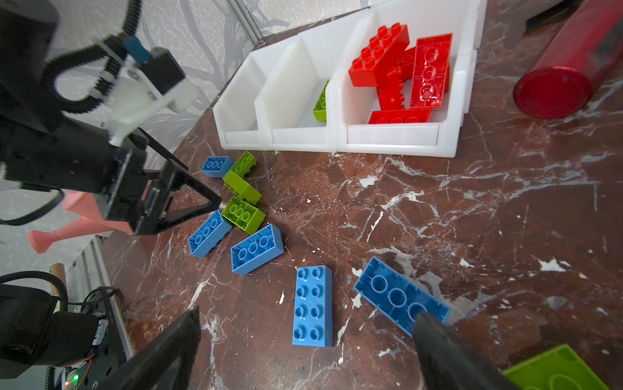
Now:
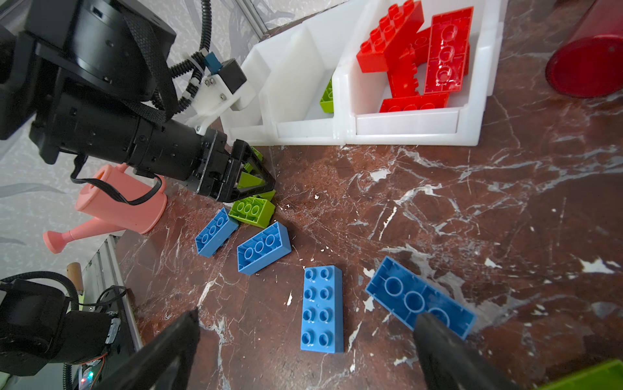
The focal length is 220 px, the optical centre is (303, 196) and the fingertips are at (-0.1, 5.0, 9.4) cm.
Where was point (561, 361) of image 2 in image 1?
[521, 348]
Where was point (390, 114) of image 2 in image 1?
[378, 126]
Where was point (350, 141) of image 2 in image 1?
[341, 149]
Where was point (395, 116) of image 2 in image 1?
[382, 127]
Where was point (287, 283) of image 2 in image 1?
[279, 282]
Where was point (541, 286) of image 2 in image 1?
[507, 283]
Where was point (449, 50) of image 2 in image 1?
[431, 70]
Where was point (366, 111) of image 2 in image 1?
[356, 122]
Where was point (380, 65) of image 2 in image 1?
[369, 81]
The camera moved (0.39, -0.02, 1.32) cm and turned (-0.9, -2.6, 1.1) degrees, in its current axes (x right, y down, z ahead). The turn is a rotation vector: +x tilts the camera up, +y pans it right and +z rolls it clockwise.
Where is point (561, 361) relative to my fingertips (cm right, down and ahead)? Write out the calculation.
Same point in image 1: (521, 348)
Lens distortion: small
Corrected for the turn = (521, 348) rotated by (0.9, 2.6, -1.1) degrees = (542, 346)
Parallax in x = 542 - 561 = -19 px
Pixels from centre = 542 - 303 = 239 px
Depth = (focal length * move right - pixels from centre * move ahead) / parallax = (220 * 0.39 - 239 * 1.32) / (-19) = (85.8 - 315.48) / (-19) = -229.68 / (-19) = 12.1 cm
Right of the camera ≈ 14.3 cm
Down from the camera ≈ 8.5 cm
Offset = (right, down, depth) - fingertips = (14.3, 8.5, 12.1) - (-0.1, 5.0, 9.4) = (14.4, 3.5, 2.7) cm
If I closed now, would that point be between the fingertips? no
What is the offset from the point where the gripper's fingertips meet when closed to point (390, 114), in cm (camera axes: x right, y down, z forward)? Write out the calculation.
Same point in image 1: (378, 126)
Lens distortion: small
Corrected for the turn = (378, 126) rotated by (0.9, 2.6, -1.1) degrees = (388, 119)
Parallax in y = 119 - 114 = 5 px, too small to triangulate
Estimated depth ≈ 21.2 cm
Right of the camera ≈ 8.4 cm
Down from the camera ≈ -7.4 cm
Offset = (right, down, depth) - fingertips = (8.4, -7.4, 21.2) - (-0.1, 5.0, 9.4) = (8.5, -12.4, 11.8) cm
If I closed now, would that point be between the fingertips? no
